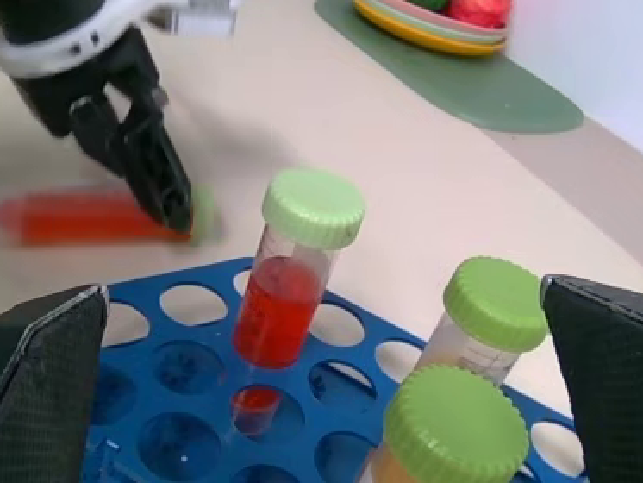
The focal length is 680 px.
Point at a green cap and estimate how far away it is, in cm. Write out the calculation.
Position in the image: (454, 430)
Edge pixels: (396, 393), (514, 472)
Apparent size = sqrt((514 - 396)**2 + (472 - 393)**2) = 142 px
Actual size ~ 3.3 cm
Depth = focal length * actual size / apparent size = 680 * 3.3 / 142 = 15.8 cm
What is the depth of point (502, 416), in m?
0.17
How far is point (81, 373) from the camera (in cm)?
8.9
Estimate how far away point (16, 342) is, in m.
0.07
